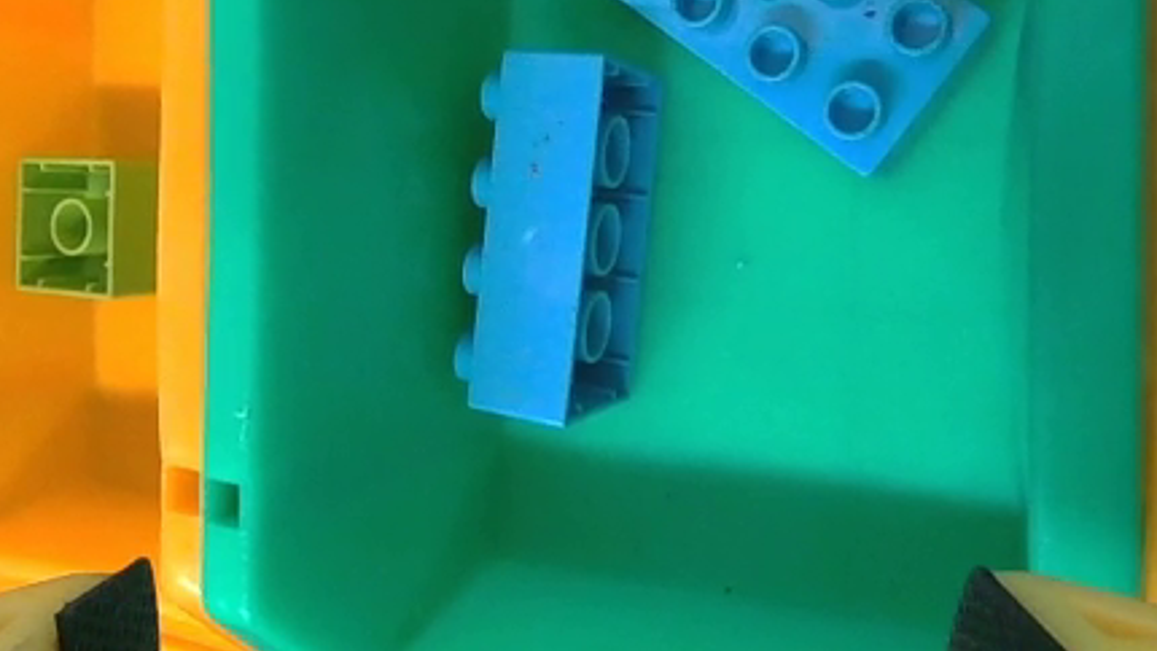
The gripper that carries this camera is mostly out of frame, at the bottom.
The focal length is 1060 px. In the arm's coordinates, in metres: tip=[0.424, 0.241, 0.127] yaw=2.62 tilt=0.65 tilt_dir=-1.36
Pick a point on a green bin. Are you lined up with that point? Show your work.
Green bin: at (840, 351)
Where the gripper would land if it went straight down: (824, 429)
Offset right in the image ≈ 0.003 m
Offset up in the image ≈ 0.015 m
Image right, in the arm's axes = (cos(yaw), sin(yaw)) = (cos(2.62), sin(2.62)) = (-0.867, 0.498)
Image up, in the arm's axes = (-sin(yaw), cos(yaw)) = (-0.498, -0.867)
Move = offset right × image right + offset up × image up = 0.003 × (-0.867, 0.498) + 0.015 × (-0.498, -0.867) = (-0.010, -0.012) m
Target = tip + move = (0.424, 0.241) + (-0.010, -0.012) = (0.414, 0.229) m
Length of the move = √((-0.010)² + (-0.012)²) = 0.016 m
Lined up (within 0.02 m)? 0.016 < 0.02, so yes
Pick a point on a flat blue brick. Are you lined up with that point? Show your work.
Flat blue brick: at (787, 1)
Where the gripper would land if it went straight down: (824, 429)
Offset right in the image ≈ -0.001 m
Offset up in the image ≈ 0.073 m
Image right, in the arm's axes = (cos(yaw), sin(yaw)) = (cos(2.62), sin(2.62)) = (-0.867, 0.498)
Image up, in the arm's axes = (-sin(yaw), cos(yaw)) = (-0.498, -0.867)
Move = offset right × image right + offset up × image up = -0.001 × (-0.867, 0.498) + 0.073 × (-0.498, -0.867) = (-0.035, -0.064) m
Target = tip + move = (0.424, 0.241) + (-0.035, -0.064) = (0.389, 0.177) m
Length of the move = √((-0.035)² + (-0.064)²) = 0.073 m
Lined up (within 0.02 m)? 0.073 ≥ 0.02, so no
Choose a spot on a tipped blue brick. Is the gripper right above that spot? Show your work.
Tipped blue brick: at (558, 238)
Where the gripper would land if it went straight down: (824, 429)
Offset right in the image ≈ -0.036 m
Offset up in the image ≈ 0.035 m
Image right, in the arm's axes = (cos(yaw), sin(yaw)) = (cos(2.62), sin(2.62)) = (-0.867, 0.498)
Image up, in the arm's axes = (-sin(yaw), cos(yaw)) = (-0.498, -0.867)
Move = offset right × image right + offset up × image up = -0.036 × (-0.867, 0.498) + 0.035 × (-0.498, -0.867) = (0.014, -0.048) m
Target = tip + move = (0.424, 0.241) + (0.014, -0.048) = (0.438, 0.193) m
Length of the move = √(0.014² + (-0.048)²) = 0.050 m
Lined up (within 0.02 m)? 0.050 ≥ 0.02, so no
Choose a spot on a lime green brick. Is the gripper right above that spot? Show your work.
Lime green brick: at (82, 230)
Where the gripper would land if it went straight down: (824, 429)
Offset right in the image ≈ -0.166 m
Offset up in the image ≈ 0.037 m
Image right, in the arm's axes = (cos(yaw), sin(yaw)) = (cos(2.62), sin(2.62)) = (-0.867, 0.498)
Image up, in the arm's axes = (-sin(yaw), cos(yaw)) = (-0.498, -0.867)
Move = offset right × image right + offset up × image up = -0.166 × (-0.867, 0.498) + 0.037 × (-0.498, -0.867) = (0.125, -0.115) m
Target = tip + move = (0.424, 0.241) + (0.125, -0.115) = (0.549, 0.126) m
Length of the move = √(0.125² + (-0.115)²) = 0.170 m
Lined up (within 0.02 m)? 0.170 ≥ 0.02, so no
